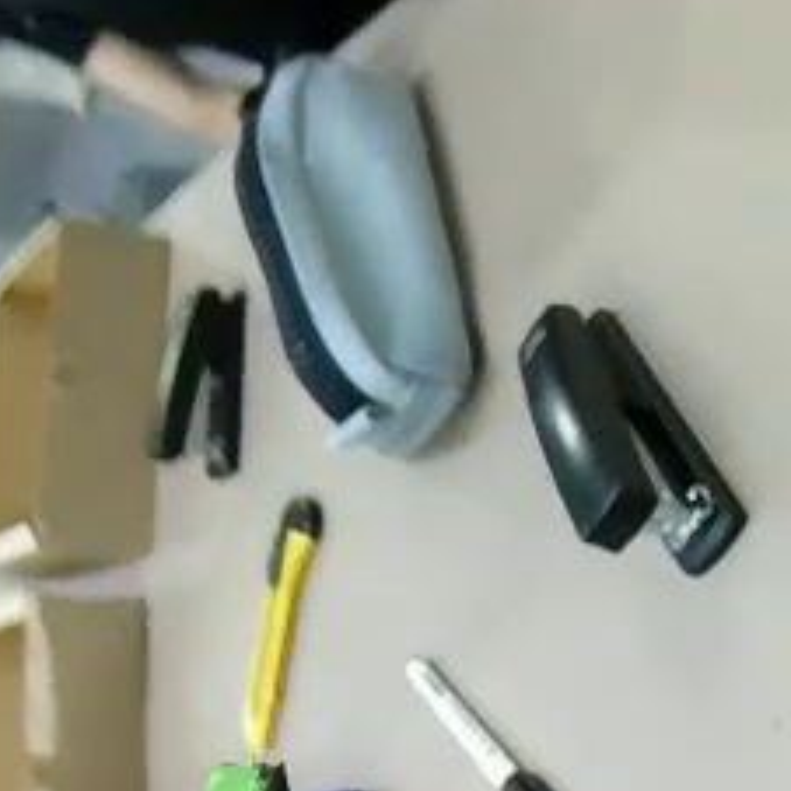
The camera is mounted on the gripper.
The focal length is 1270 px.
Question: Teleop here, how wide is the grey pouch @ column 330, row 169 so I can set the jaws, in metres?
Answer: 0.088 m

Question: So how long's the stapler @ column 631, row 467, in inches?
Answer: 4.2 in

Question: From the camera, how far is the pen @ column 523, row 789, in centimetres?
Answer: 50.8 cm

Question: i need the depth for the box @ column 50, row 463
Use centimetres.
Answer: 80.8 cm

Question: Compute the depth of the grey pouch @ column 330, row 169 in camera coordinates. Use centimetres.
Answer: 58.9 cm

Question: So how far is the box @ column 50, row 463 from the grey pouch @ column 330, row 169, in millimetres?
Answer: 352 mm

